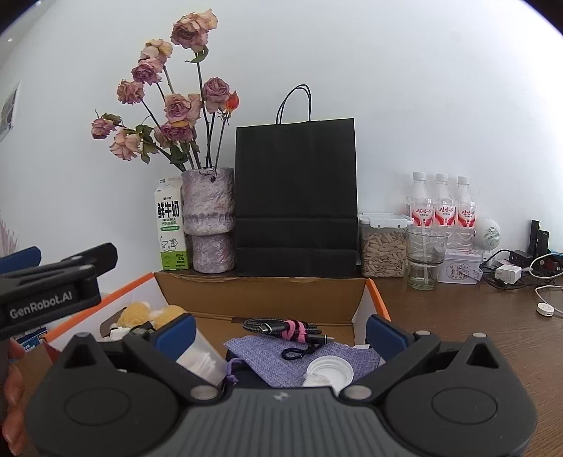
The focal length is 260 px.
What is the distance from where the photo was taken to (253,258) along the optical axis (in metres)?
0.564

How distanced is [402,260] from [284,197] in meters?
0.280

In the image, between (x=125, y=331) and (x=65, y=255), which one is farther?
(x=65, y=255)

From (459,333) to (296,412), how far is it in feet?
1.174

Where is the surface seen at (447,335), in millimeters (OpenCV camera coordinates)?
(229, 114, 297)

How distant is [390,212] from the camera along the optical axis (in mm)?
590

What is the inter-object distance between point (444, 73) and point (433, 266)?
1.675ft

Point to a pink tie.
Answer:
(292, 331)

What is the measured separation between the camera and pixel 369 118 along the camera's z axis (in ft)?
1.775

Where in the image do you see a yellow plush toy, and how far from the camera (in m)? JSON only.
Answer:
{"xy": [150, 315], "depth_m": 0.273}

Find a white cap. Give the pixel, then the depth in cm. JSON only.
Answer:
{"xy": [329, 370], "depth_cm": 20.8}

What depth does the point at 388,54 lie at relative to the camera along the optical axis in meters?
0.479

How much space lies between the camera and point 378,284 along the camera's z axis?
494 millimetres

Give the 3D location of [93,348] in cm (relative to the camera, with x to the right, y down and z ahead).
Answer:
(-6.2, 3.1, 6.5)

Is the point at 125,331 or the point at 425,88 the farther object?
the point at 425,88

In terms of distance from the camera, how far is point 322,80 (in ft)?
1.760

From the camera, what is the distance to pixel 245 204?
54.5cm

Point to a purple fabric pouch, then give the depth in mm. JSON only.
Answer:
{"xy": [274, 356], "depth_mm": 234}

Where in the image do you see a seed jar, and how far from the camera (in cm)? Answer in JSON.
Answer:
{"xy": [381, 246], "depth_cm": 51.0}

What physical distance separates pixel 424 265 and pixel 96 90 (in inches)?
46.49

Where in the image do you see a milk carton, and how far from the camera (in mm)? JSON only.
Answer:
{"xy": [170, 229], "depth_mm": 611}

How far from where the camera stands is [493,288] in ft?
1.355
